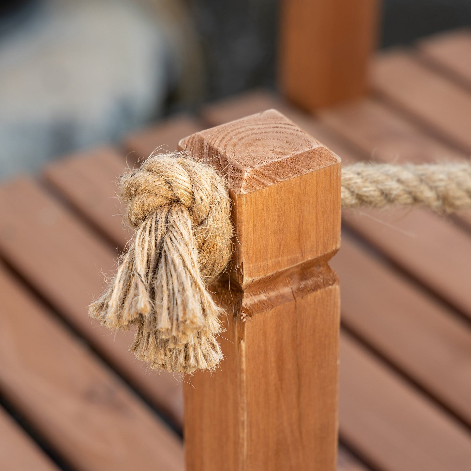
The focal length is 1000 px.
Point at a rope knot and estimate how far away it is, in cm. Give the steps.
Location: (172, 263)
Edge pixels: (164, 369), (179, 152)
Apparent size = √((179 − 164)² + (369 − 152)²) = 218 px
True size ≈ 13.5 cm
Distance = focal length × true size / apparent size = 1000 × 13.5 / 218 = 61.9 cm
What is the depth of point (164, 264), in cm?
61.4
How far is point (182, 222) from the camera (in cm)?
62.9
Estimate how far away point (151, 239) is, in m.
0.624
